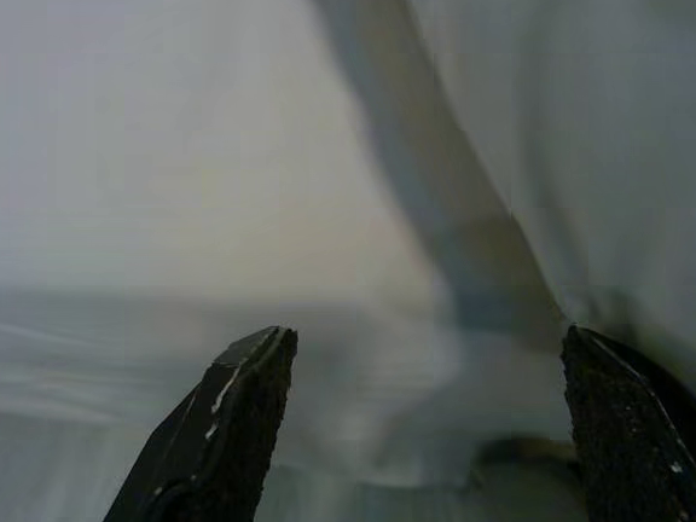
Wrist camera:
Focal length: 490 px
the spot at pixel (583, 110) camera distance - 80 mm
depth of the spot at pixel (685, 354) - 78 mm
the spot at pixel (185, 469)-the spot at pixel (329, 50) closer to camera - The spot at pixel (185, 469)
